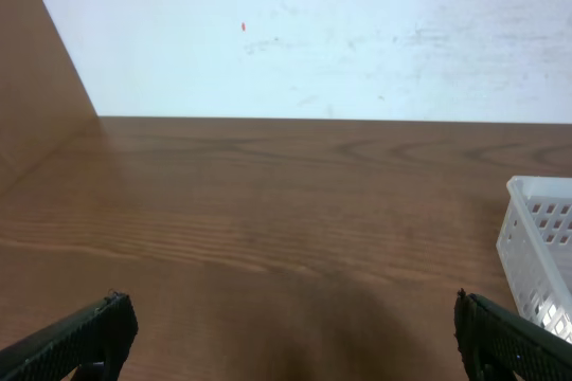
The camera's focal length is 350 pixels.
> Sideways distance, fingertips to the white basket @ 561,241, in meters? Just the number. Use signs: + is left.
-0.292
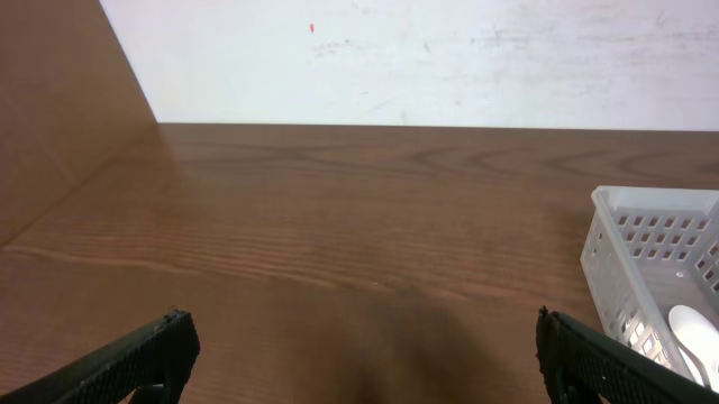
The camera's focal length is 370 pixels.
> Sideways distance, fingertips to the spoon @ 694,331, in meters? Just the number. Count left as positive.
-0.275
